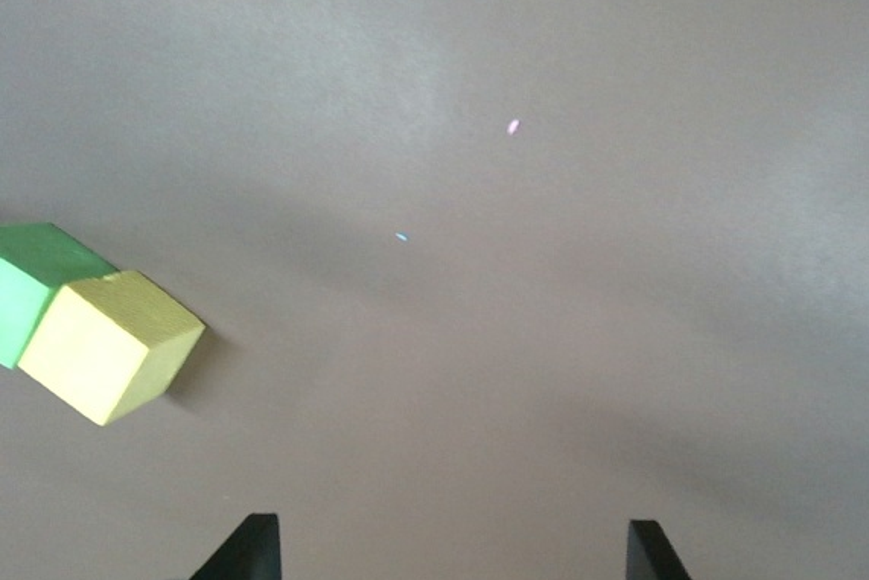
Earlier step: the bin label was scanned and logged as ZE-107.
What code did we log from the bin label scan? The bin label was logged as ZE-107.
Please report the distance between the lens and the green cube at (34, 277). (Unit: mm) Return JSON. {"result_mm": 328}
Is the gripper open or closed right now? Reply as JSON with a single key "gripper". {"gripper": "open"}
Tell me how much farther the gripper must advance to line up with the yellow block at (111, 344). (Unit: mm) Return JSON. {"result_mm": 171}
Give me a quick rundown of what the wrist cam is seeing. A green block and a yellow block sit touching each other at the left side of a plain grey-brown surface, with the green one cut off by the frame. Two tiny specks, one pink and one blue, lie out on the otherwise bare surface. Two dark gripper fingertips show at the bottom edge.
